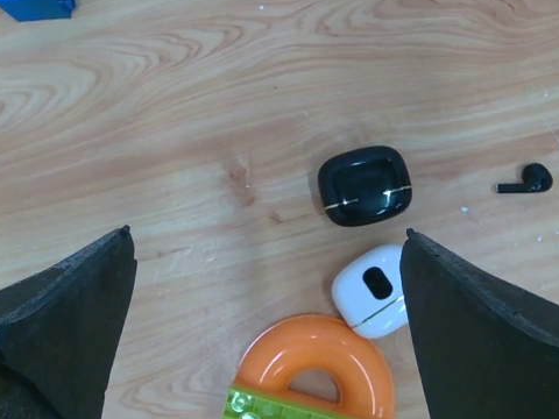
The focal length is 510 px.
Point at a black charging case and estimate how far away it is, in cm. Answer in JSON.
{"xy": [365, 185], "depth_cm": 29.2}
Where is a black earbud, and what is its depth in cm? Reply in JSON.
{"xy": [526, 179], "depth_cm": 30.2}
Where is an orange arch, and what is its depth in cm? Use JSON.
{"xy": [311, 335], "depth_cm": 29.4}
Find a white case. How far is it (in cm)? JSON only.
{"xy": [372, 290], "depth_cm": 28.3}
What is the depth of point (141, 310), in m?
0.314
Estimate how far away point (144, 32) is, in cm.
33.7
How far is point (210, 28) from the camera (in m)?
0.334
